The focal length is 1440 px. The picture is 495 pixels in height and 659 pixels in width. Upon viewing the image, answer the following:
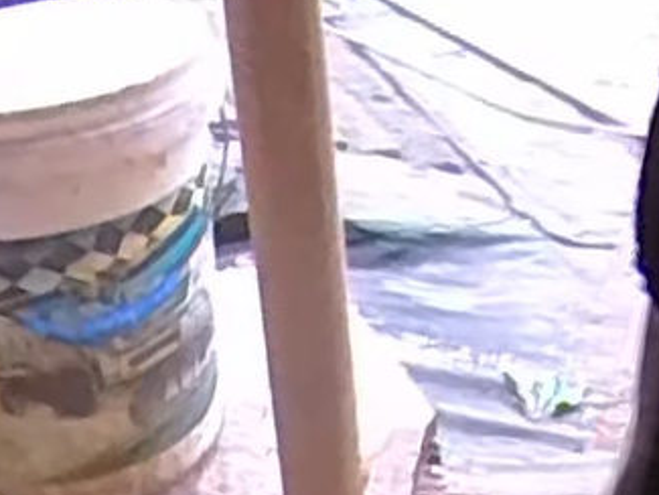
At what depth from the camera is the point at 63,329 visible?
1.07 metres

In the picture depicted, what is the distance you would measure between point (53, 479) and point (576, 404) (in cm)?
53.9

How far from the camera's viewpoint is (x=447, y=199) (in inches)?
69.58

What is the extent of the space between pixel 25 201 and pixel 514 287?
0.74m

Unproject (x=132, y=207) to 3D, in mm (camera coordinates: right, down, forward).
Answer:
(-147, -30, 1071)

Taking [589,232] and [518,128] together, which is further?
[518,128]

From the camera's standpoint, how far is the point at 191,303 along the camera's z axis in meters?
1.15

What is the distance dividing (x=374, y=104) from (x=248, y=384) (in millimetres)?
614

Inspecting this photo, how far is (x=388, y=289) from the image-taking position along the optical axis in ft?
5.13

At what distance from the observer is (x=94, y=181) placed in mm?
1044

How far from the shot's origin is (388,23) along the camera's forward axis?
2533 millimetres

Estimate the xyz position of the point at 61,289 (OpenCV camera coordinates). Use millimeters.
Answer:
(-198, 31, 1058)

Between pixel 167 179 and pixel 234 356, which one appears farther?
pixel 234 356

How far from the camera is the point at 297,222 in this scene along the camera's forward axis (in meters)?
0.90

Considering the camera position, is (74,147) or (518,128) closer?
(74,147)

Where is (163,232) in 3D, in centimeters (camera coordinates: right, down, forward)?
(-12.7, -1.2, 109.3)

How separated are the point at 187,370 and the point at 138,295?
91 mm

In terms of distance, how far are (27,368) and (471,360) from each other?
52.4cm

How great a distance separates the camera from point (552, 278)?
1653 millimetres

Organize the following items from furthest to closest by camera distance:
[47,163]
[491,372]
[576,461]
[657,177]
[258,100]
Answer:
[491,372], [576,461], [47,163], [258,100], [657,177]

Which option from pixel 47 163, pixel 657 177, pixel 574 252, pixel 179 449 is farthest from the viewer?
pixel 574 252

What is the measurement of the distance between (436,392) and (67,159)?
1.621ft

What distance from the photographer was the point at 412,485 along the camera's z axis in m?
1.19
